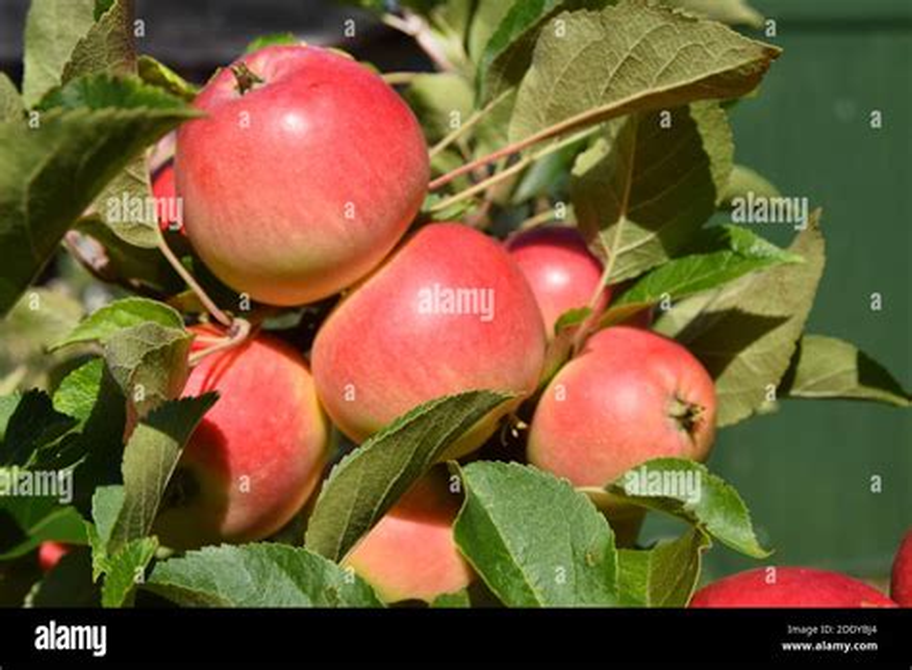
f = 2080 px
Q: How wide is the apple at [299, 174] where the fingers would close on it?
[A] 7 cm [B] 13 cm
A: [A] 7 cm
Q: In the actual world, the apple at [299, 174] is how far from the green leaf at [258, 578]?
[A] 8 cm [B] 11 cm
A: [B] 11 cm
